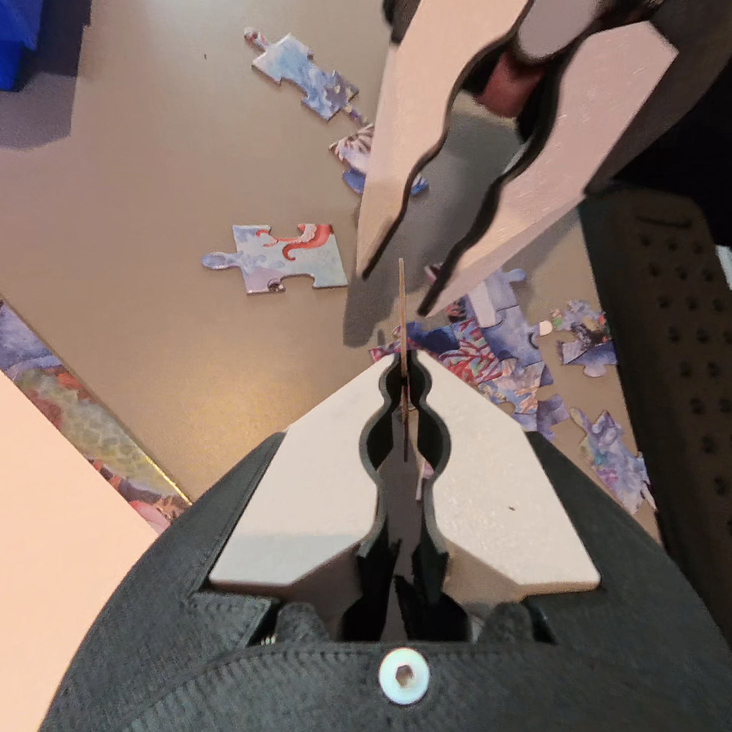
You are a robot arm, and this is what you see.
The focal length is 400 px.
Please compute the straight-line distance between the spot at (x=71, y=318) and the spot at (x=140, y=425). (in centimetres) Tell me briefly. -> The spot at (x=71, y=318) and the spot at (x=140, y=425) are 4.9 centimetres apart.
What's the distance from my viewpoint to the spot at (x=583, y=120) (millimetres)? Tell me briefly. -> The distance from the camera to the spot at (x=583, y=120) is 119 millimetres.
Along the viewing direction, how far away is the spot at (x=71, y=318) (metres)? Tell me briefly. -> The spot at (x=71, y=318) sits 0.169 metres from the camera.
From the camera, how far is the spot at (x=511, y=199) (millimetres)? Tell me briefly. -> The spot at (x=511, y=199) is at a depth of 128 millimetres.
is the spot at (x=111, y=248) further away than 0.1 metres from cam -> yes
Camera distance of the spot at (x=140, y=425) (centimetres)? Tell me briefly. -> Seen from the camera, the spot at (x=140, y=425) lies at a depth of 16.0 centimetres.
